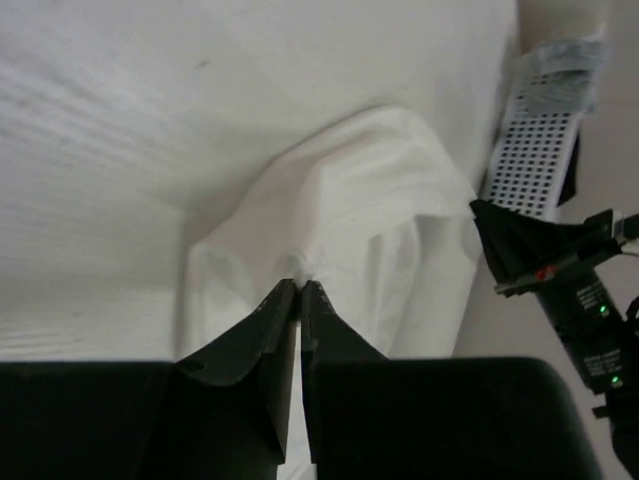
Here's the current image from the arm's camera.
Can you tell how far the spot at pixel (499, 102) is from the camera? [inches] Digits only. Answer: 24.1
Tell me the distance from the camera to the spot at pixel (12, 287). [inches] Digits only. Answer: 4.9
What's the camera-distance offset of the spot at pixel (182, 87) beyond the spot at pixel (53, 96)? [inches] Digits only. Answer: 1.4
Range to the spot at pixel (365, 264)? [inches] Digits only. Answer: 13.1
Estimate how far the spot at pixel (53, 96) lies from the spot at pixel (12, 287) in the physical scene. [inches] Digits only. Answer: 2.4
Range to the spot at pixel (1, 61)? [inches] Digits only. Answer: 4.3
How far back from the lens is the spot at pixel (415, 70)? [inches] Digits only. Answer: 13.4
